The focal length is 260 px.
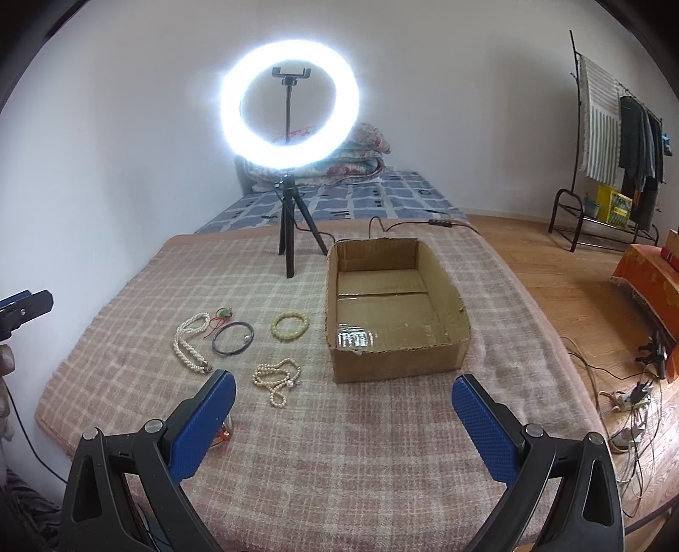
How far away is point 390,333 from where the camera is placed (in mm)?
357

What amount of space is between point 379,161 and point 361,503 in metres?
1.336

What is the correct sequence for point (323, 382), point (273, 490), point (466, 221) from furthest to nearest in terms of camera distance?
point (466, 221), point (323, 382), point (273, 490)

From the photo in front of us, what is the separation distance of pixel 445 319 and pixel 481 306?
0.321 feet

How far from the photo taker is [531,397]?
24.6 cm

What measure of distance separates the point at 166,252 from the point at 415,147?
1594 millimetres

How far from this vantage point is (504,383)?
0.890 feet

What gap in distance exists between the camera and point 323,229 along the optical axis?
27.62 inches

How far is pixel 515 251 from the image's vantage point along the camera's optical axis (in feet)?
4.129

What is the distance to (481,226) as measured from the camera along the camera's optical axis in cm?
155.0

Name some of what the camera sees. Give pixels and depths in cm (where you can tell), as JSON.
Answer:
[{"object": "clothes rack", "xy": [577, 127]}, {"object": "cream bead strand", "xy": [276, 378]}, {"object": "empty cardboard box", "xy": [395, 310], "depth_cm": 39.8}]

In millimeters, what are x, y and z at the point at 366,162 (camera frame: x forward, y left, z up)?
(1194, -127, 672)

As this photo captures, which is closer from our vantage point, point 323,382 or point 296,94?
point 323,382

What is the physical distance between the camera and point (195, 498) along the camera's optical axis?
0.180 m

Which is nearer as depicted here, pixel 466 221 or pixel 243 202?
pixel 466 221

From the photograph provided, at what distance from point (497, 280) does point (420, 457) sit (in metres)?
0.371

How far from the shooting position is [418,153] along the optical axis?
1.538 meters

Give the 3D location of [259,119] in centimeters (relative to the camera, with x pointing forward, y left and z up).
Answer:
(136.0, 53.0, 114.7)
